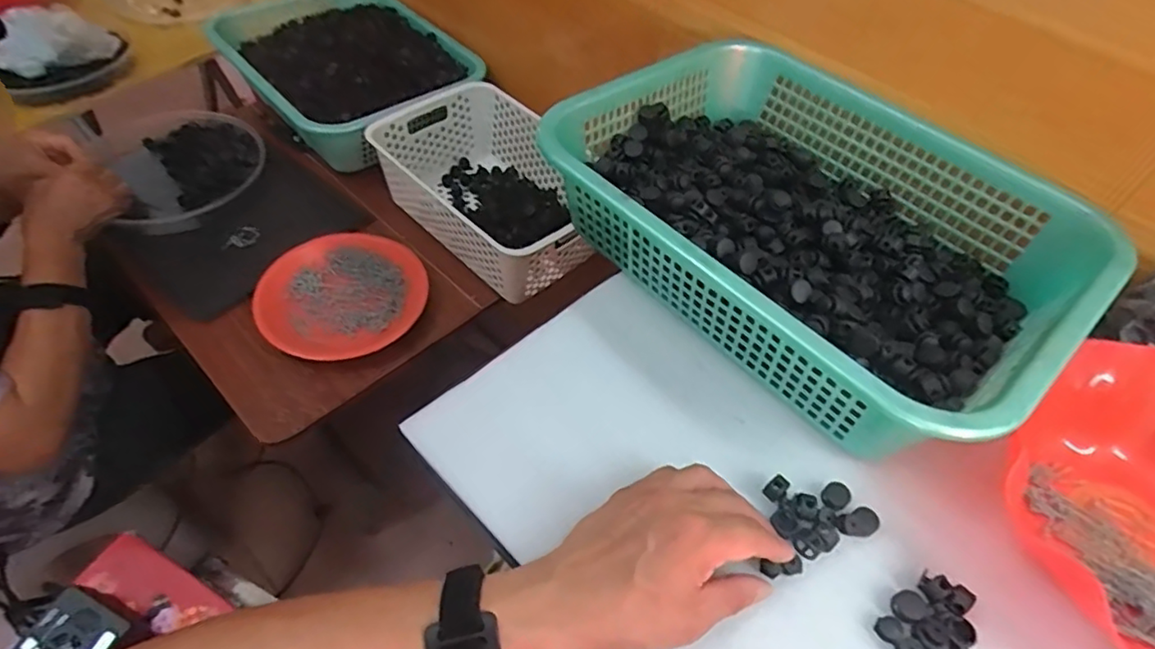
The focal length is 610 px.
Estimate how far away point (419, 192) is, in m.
0.782
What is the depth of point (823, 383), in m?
0.457
